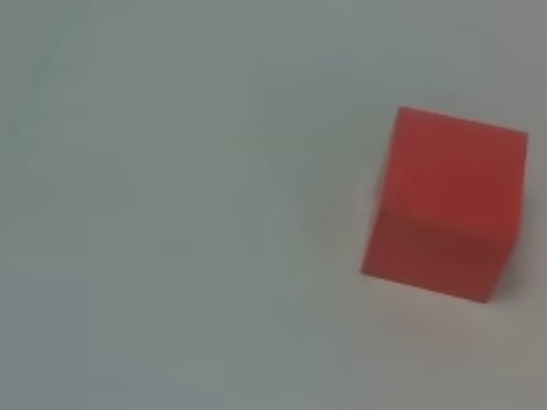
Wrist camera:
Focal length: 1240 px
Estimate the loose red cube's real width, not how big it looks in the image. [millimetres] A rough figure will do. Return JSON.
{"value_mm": 41}

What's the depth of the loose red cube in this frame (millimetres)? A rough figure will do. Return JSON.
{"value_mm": 376}

